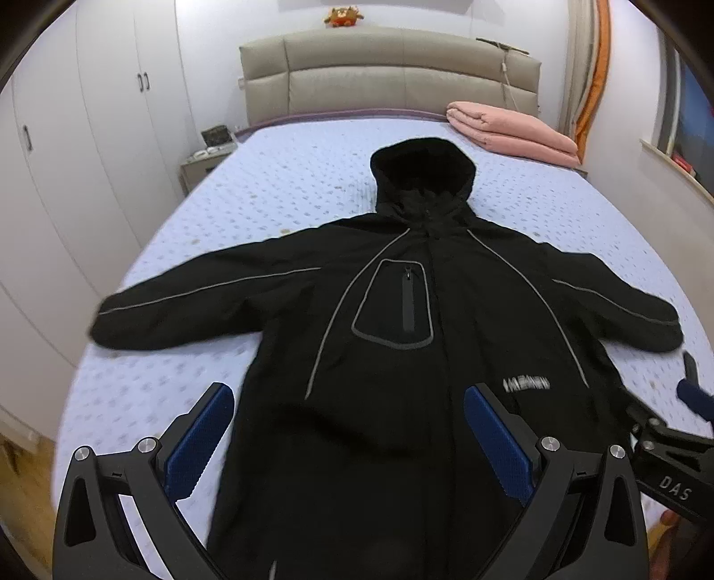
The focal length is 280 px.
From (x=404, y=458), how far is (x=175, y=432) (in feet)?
0.72

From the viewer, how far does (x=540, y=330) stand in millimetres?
323

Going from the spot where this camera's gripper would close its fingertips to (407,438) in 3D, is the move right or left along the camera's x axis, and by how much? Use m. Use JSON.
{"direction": "right", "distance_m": 0.055}

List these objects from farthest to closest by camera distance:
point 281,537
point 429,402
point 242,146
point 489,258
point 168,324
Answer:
point 242,146, point 489,258, point 168,324, point 429,402, point 281,537

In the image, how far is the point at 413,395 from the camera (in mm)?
278

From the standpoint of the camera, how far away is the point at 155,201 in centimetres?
126.5

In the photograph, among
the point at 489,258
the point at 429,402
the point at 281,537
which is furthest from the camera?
the point at 489,258

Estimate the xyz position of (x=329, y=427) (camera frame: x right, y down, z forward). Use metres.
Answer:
(-0.021, 0.120, 0.252)

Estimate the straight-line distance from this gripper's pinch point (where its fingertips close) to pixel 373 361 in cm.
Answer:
18.5

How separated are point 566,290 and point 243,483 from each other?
0.53 metres

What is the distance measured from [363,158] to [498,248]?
0.59 metres

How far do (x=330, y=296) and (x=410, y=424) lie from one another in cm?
20.5

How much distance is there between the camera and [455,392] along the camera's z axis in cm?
27.4

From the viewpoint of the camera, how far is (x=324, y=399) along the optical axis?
27.5cm

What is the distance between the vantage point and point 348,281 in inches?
15.99

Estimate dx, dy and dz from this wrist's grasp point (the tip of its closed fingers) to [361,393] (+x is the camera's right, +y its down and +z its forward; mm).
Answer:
(11, 58, 151)

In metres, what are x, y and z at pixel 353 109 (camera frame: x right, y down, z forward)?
(0.013, -1.105, 1.272)

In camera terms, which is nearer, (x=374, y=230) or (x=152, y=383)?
(x=152, y=383)

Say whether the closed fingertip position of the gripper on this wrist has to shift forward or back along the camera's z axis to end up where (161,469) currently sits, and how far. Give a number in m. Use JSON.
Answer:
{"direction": "back", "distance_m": 0.075}

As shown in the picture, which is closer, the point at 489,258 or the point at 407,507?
the point at 407,507

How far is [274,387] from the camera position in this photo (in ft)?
0.91

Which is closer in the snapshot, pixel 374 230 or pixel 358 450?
pixel 358 450

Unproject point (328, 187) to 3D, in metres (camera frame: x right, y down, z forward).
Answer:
(-0.060, -0.312, 0.685)

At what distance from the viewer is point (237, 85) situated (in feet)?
4.31

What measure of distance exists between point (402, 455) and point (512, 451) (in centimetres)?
19.3

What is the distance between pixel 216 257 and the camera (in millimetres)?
462

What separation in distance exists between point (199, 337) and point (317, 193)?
47.2 cm
